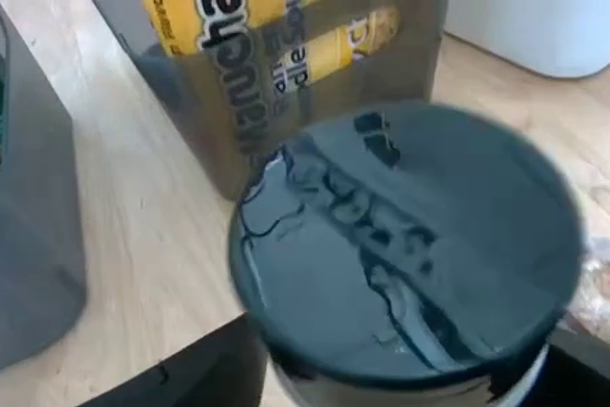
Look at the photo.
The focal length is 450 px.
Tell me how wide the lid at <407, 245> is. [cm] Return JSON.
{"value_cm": 5.0}
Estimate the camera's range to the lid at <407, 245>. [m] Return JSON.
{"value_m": 0.063}
